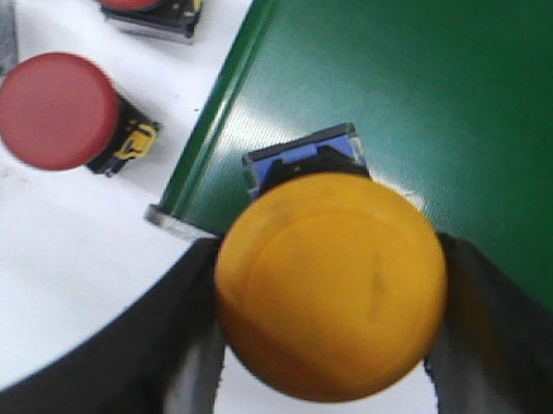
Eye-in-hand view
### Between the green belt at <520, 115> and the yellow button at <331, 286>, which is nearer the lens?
the yellow button

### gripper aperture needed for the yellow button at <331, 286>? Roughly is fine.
4 cm

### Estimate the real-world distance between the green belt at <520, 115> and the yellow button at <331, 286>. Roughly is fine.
14 cm

